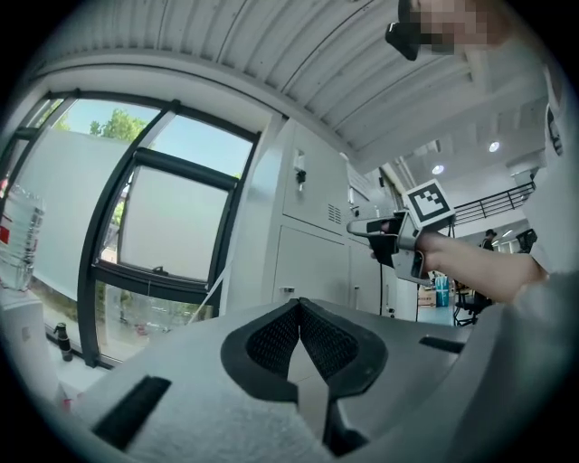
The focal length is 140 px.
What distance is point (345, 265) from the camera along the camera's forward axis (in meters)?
0.447

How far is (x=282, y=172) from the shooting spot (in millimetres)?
379

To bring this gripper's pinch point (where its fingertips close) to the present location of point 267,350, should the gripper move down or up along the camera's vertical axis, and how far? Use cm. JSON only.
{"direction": "down", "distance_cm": 1.9}

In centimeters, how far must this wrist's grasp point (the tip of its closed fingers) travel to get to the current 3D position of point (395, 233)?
19.7

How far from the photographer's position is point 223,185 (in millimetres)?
970

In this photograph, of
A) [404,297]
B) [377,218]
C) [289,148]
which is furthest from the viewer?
[404,297]

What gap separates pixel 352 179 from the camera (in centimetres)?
62.6

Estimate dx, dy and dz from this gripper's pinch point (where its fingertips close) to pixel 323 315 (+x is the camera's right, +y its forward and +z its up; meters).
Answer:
(0.012, -0.028, -0.002)

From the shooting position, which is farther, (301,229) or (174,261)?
(174,261)

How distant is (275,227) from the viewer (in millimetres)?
328

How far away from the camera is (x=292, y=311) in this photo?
0.312ft

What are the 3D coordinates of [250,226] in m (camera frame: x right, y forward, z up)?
(-0.155, 0.479, 0.019)

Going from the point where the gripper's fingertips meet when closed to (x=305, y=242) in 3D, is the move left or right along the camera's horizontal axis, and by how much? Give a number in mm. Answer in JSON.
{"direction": "right", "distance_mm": 25}

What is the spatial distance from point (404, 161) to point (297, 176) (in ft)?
18.772

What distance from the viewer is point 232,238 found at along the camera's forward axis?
2.748 ft

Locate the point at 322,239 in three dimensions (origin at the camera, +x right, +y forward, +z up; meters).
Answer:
(0.089, 0.409, -0.023)

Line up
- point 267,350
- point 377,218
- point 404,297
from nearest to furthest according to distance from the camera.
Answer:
1. point 267,350
2. point 377,218
3. point 404,297

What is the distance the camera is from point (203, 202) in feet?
3.013

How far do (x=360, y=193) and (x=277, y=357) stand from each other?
28.77 inches

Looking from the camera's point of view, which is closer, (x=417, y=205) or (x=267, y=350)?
(x=267, y=350)

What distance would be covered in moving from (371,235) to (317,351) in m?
0.214

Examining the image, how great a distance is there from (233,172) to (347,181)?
947mm

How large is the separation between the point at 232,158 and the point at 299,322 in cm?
135.2

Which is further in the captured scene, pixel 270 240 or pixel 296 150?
pixel 296 150

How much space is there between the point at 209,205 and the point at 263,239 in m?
0.862

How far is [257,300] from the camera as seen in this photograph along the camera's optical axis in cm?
27.4

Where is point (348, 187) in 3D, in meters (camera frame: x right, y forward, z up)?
(0.254, 0.585, 0.202)
